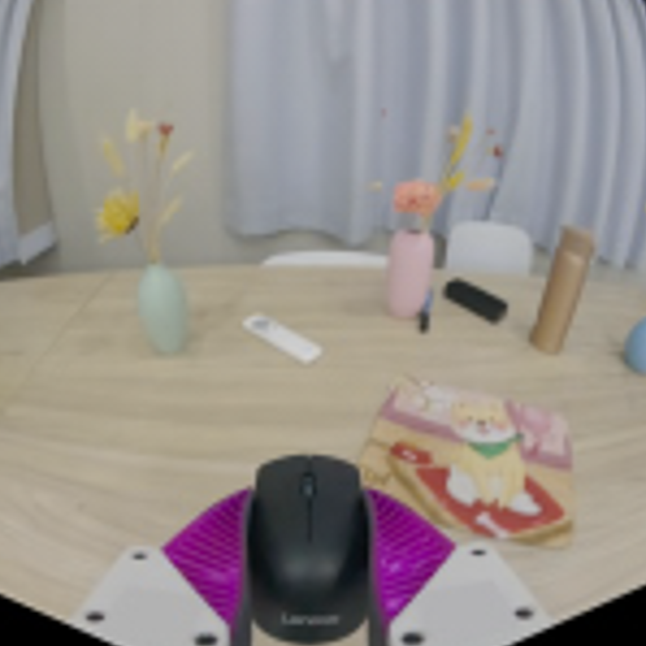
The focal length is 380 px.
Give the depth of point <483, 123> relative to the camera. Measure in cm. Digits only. 95.3
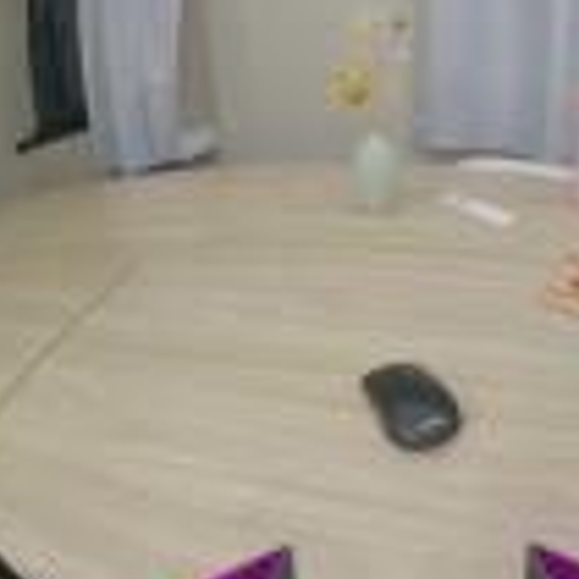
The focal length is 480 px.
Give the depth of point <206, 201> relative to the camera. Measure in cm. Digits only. 98.4
